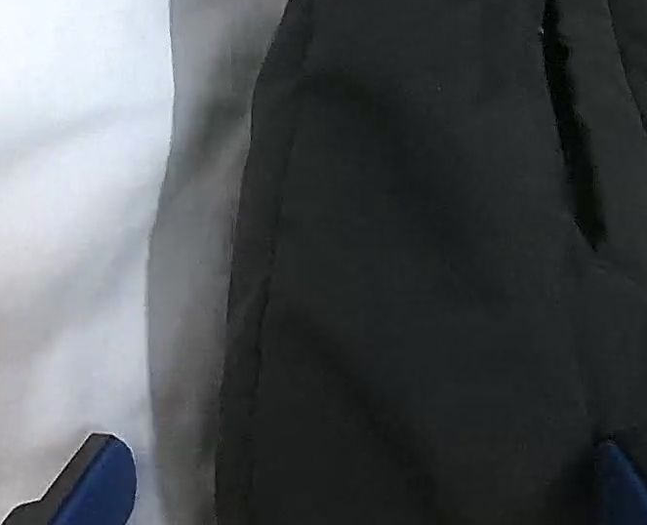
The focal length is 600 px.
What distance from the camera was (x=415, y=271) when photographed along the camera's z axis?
0.109 m

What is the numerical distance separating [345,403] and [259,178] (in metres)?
0.045

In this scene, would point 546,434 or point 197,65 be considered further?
point 197,65

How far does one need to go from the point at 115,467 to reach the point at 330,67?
0.288 ft

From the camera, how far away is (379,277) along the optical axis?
0.353 feet

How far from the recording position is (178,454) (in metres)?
0.132

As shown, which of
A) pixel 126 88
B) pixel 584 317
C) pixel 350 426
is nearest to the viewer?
pixel 350 426

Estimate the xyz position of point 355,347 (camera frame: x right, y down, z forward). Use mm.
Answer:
(6, 15, 104)

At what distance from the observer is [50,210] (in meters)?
0.130

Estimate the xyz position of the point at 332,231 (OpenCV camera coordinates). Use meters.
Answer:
(0.002, -0.006, 0.108)

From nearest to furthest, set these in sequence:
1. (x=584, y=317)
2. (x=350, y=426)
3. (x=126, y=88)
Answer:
1. (x=350, y=426)
2. (x=584, y=317)
3. (x=126, y=88)

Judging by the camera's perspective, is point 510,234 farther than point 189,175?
No

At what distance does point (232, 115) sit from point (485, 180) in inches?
2.94

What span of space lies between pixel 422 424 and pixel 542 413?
0.082 ft

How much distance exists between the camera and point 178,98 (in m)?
0.151

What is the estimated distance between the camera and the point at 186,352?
0.139m

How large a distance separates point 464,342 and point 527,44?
0.250 ft

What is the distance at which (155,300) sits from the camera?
138 mm

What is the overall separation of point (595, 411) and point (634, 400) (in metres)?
0.015

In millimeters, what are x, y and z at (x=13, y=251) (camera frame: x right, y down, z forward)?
(-71, -3, 124)

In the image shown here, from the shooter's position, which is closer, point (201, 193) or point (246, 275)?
point (246, 275)

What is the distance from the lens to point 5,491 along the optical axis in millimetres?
112

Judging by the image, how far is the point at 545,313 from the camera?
113 millimetres
